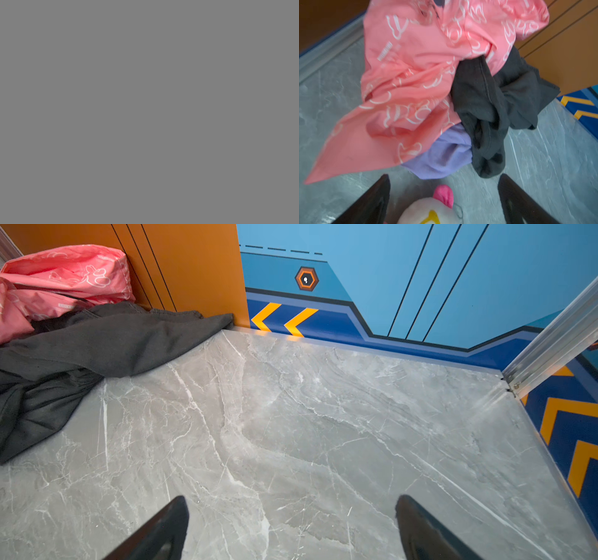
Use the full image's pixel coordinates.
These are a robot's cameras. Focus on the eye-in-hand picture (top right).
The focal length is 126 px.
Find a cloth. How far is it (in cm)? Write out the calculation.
Position in the image: (443, 155)
Endpoints: (418, 177), (469, 137)
Size in pixels = sqrt((469 - 418)**2 + (177 - 137)**2) = 65 px
True size ~ 10.6 cm
Distance from the camera = focal length * true size / size in pixels = 126 * 10.6 / 65 = 20.5 cm
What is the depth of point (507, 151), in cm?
32.2
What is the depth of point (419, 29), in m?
0.158
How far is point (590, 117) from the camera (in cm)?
47.6
